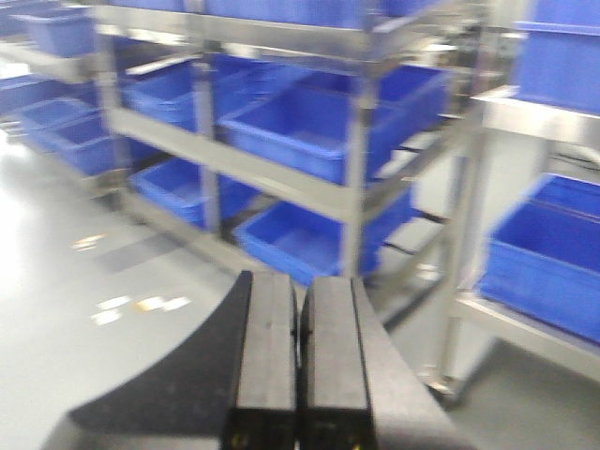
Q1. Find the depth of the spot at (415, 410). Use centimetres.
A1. 6.9 cm

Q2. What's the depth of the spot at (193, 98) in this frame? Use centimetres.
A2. 172.3 cm

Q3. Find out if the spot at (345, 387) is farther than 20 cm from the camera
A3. no

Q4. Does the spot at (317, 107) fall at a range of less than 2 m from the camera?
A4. yes

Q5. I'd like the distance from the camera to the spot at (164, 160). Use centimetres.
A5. 228.9 cm

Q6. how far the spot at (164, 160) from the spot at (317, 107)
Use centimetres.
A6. 104.0 cm

